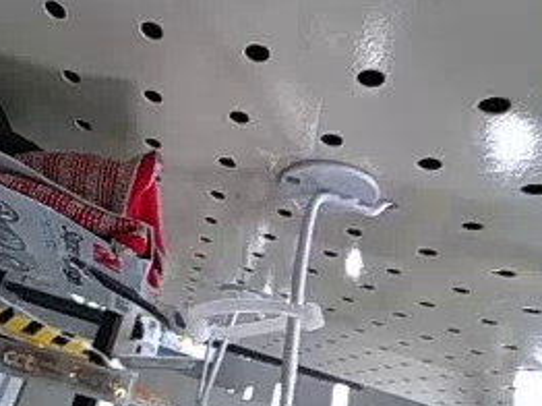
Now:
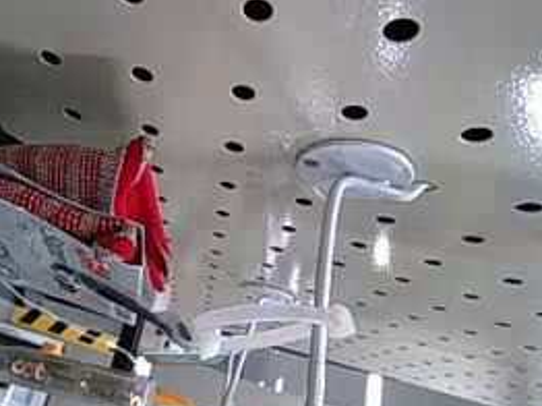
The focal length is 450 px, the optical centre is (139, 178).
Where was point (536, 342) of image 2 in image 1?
[483, 348]
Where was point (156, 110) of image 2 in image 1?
[161, 127]
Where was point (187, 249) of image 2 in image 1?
[173, 253]
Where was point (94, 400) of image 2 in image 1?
[81, 390]
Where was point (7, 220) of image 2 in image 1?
[32, 217]
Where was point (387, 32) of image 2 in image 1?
[360, 78]
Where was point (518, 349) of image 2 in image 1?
[467, 354]
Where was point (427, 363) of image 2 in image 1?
[388, 367]
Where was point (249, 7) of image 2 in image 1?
[250, 50]
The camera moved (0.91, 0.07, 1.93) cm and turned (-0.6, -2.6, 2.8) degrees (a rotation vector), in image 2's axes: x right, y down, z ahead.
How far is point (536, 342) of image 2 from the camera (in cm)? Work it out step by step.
Match in image 1: (483, 348)
Lens distortion: too large to triangulate
Estimated depth ≈ 23.6 cm
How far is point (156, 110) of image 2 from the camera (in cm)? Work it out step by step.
Match in image 1: (161, 127)
Lens distortion: small
Without the rotation = (161, 127) rotated by (0.6, 2.6, -2.8) degrees = (179, 121)
Shift in x = 179 − 156 = 23 px
Pixels from centre = 179 − 139 = 40 px
Depth = (focal length × move right − pixels from centre × move ahead) / shift = (450 × 0.91 − 40 × 1.93) / 23 = (409.5 − 77.2) / 23 = 332.3 / 23 = 14.4 cm
